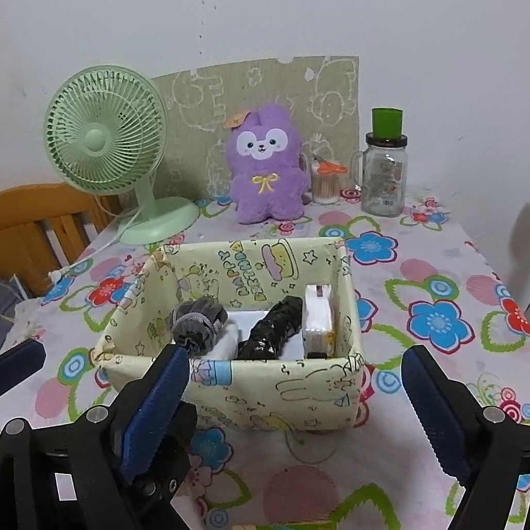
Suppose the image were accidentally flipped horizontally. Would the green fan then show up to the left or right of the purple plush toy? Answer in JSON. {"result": "right"}
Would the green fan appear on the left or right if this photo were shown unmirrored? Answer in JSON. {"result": "left"}
